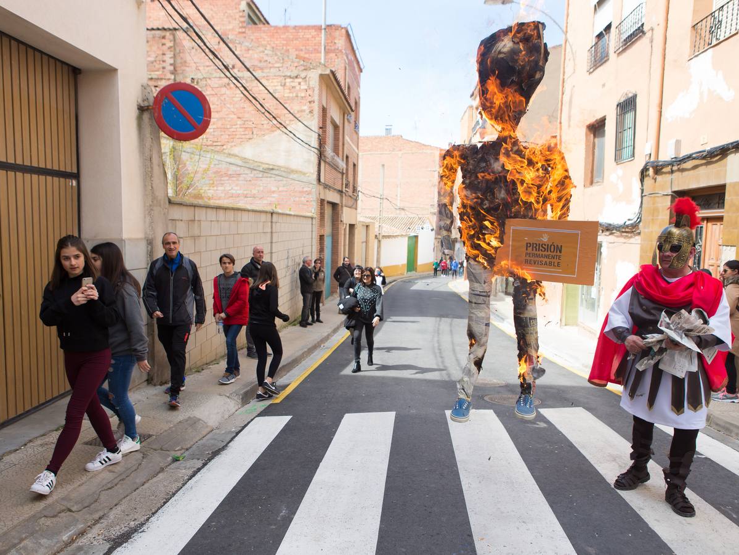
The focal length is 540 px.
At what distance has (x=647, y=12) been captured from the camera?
1117 cm

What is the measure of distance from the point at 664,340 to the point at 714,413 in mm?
3417

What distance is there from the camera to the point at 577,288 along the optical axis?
15837mm

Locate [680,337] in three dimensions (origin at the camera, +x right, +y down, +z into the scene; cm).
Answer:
(206, 40, 364)

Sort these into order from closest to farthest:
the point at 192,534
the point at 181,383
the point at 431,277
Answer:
1. the point at 192,534
2. the point at 181,383
3. the point at 431,277

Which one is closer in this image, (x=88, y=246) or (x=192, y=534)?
(x=192, y=534)

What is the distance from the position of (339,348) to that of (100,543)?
8.19 m

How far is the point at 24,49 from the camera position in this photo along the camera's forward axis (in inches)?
206

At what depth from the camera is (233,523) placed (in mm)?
3551

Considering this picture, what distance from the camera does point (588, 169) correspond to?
14596mm

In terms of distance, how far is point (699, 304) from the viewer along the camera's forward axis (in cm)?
375

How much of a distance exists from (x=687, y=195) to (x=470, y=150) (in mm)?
6828

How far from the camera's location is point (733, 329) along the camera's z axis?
23.2 ft

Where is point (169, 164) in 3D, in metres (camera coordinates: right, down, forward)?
(-6.43, -3.62, 17.08)

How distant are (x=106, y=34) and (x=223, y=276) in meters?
3.21

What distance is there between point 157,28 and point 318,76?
5796 mm

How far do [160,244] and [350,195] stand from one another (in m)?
20.0

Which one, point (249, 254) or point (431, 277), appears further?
point (431, 277)

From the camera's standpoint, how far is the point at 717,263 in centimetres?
878

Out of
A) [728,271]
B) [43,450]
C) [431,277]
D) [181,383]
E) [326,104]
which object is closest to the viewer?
[43,450]

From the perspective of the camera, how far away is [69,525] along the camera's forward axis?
11.2 feet

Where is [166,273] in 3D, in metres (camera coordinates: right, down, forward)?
(-2.22, -0.04, 5.81)

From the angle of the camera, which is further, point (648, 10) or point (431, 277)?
point (431, 277)
